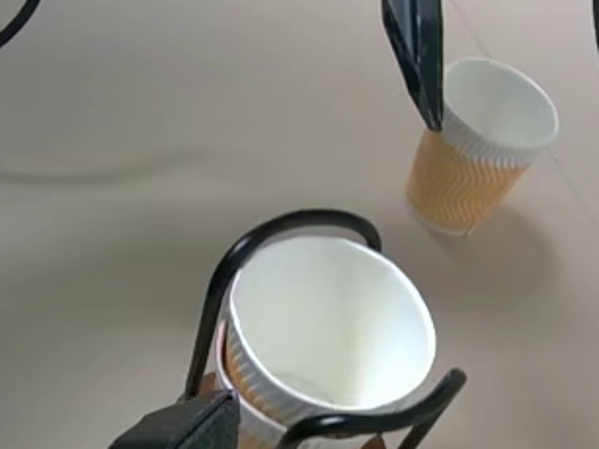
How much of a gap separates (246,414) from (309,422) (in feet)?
0.110

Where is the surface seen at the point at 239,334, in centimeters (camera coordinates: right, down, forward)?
(-1.9, 3.6, 24.8)

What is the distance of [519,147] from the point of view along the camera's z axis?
0.406m

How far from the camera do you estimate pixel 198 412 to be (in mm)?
91

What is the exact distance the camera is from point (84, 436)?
32.5 centimetres

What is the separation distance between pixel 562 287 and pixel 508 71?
0.133m

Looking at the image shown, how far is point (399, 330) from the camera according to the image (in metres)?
0.277

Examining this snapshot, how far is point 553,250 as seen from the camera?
477mm

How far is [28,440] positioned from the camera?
31.8cm

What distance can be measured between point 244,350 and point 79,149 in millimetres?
225

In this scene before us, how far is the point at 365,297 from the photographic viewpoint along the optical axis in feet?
0.929

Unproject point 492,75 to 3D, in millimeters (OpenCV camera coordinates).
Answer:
(108, -83, 435)

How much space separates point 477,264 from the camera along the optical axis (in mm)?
452

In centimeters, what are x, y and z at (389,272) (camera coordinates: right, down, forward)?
(3.3, 1.8, 27.9)

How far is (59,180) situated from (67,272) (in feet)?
0.198

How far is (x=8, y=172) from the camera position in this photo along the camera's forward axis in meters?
0.409

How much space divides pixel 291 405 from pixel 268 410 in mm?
16
